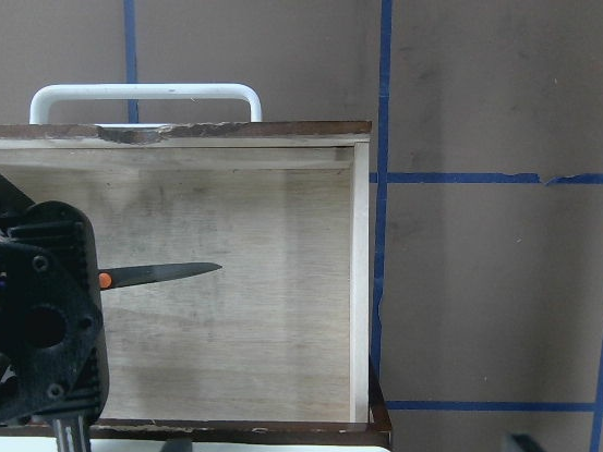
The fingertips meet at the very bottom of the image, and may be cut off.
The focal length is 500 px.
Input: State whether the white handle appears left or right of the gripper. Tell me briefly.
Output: Left, as far as I can tell.
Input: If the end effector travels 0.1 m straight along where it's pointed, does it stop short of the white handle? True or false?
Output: True.
